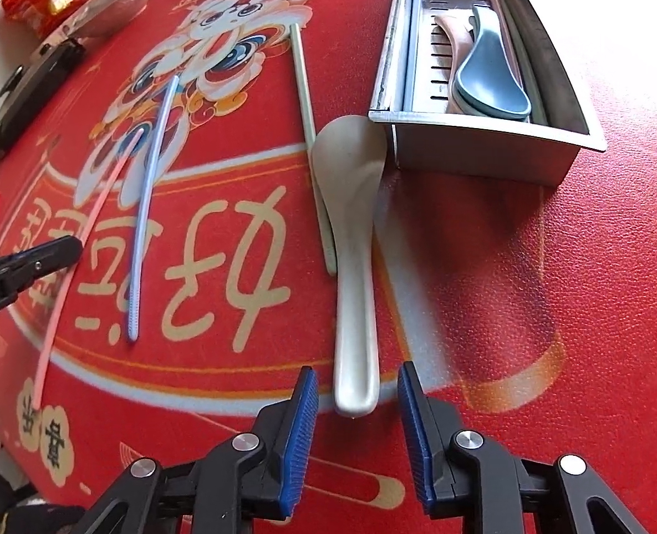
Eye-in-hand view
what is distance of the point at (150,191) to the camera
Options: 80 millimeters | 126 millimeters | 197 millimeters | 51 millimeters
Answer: 197 millimeters
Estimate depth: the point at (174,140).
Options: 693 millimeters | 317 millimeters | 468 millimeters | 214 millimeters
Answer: 214 millimeters
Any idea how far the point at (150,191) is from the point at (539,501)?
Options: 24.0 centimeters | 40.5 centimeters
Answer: 24.0 centimeters
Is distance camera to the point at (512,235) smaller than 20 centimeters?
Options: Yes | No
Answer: Yes
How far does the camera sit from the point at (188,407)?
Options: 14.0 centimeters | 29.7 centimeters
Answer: 14.0 centimeters
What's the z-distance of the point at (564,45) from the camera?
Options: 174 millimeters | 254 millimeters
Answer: 174 millimeters
